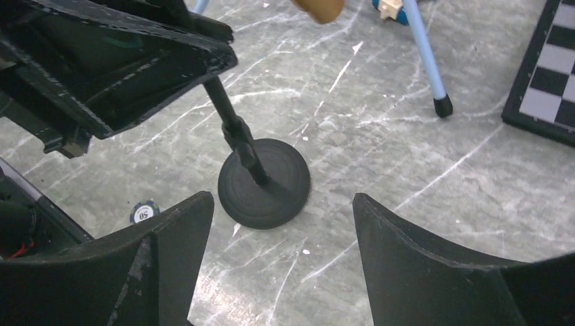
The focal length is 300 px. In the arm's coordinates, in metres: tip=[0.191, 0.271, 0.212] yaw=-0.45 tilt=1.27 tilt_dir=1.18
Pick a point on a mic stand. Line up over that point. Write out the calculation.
Mic stand: pixel (264, 183)
Going straight down, the gripper lands at: (320, 247)
Error right in the image ≈ -0.064 m
Error up in the image ≈ 0.072 m
Image right, in the arm's axes = (cos(yaw), sin(yaw)) = (cos(-0.45), sin(-0.45)) = (0.900, -0.435)
Image up, in the arm's axes = (-sin(yaw), cos(yaw)) = (0.435, 0.900)
Move = error right × image right + error up × image up = -0.064 × (0.900, -0.435) + 0.072 × (0.435, 0.900) = (-0.026, 0.093) m
Target = tip + move = (0.191, 0.271) + (-0.026, 0.093) = (0.165, 0.364) m
Length of the move = √((-0.026)² + 0.093²) = 0.097 m
Lined up before moving (within 0.02 m)? 0.097 ≥ 0.02, so no
